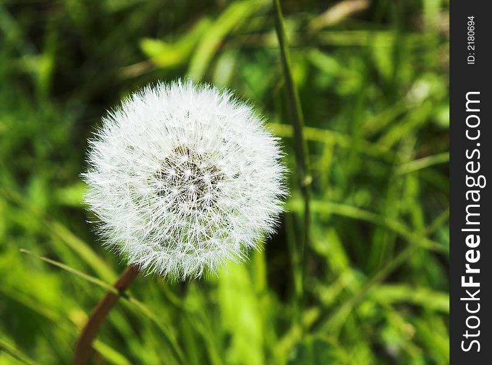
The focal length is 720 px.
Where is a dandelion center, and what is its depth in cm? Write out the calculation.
Location: (188, 180)
Edges: (159, 168), (217, 193)
Apparent span = sqrt((217 - 159)^2 + (193 - 168)^2) = 63 px
Real span ≈ 1.4 cm
Distance = focal length * real span / apparent span = 720 * 1.4 / 63 = 16.0 cm
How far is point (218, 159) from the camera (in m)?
0.16
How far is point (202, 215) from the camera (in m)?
0.16
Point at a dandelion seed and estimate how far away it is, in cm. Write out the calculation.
Location: (185, 178)
Edges: (88, 167), (283, 193)
Apparent span = sqrt((283 - 88)^2 + (193 - 167)^2) = 197 px
Real span ≈ 4.4 cm
Distance = focal length * real span / apparent span = 720 * 4.4 / 197 = 16.1 cm
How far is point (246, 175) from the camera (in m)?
0.16
